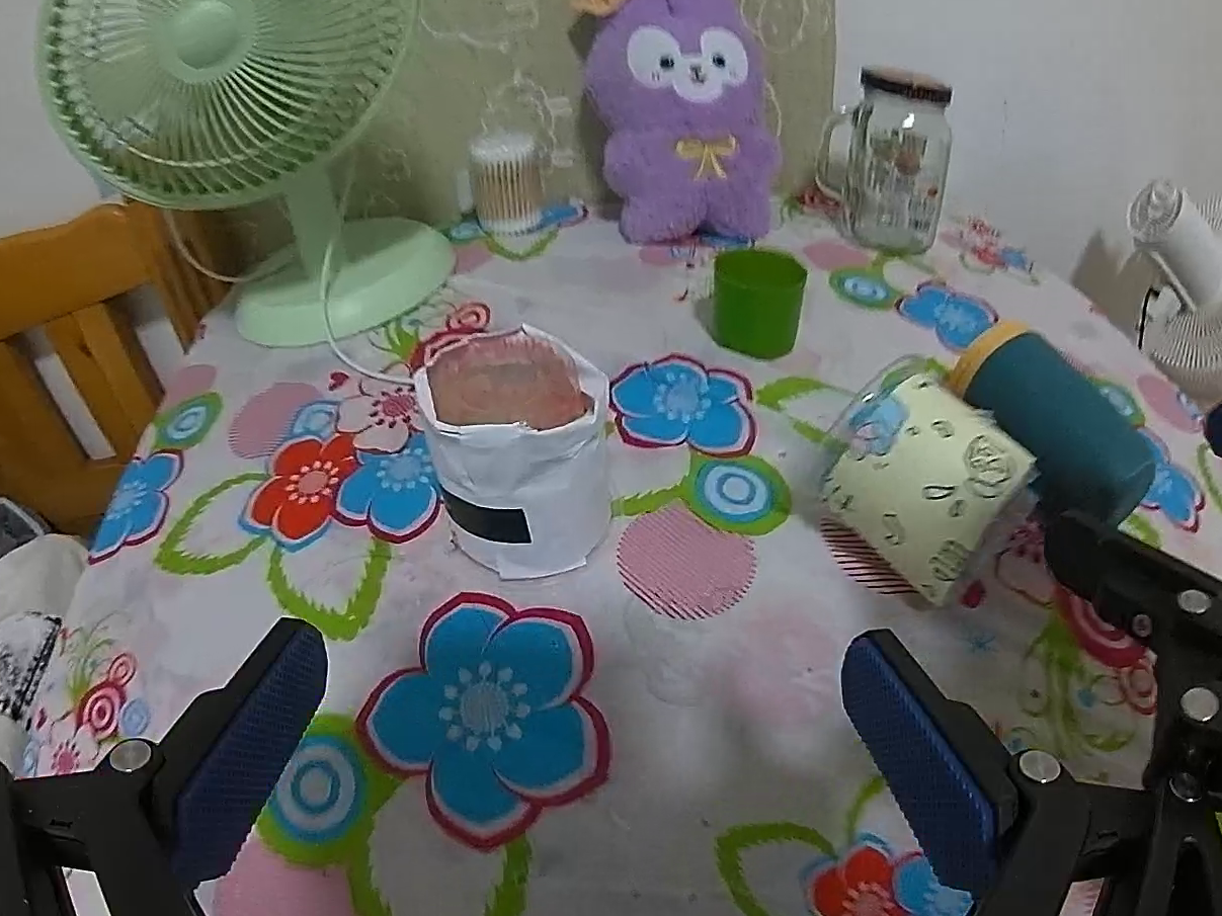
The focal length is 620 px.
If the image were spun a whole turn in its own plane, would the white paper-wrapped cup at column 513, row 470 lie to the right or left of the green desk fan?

right

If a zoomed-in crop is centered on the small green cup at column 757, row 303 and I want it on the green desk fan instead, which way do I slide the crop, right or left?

left

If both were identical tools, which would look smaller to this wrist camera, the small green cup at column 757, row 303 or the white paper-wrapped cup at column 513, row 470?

the small green cup

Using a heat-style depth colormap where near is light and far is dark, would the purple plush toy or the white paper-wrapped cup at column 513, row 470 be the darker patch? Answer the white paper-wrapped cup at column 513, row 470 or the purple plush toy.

the purple plush toy

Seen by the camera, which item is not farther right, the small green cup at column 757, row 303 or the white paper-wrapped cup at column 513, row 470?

the white paper-wrapped cup

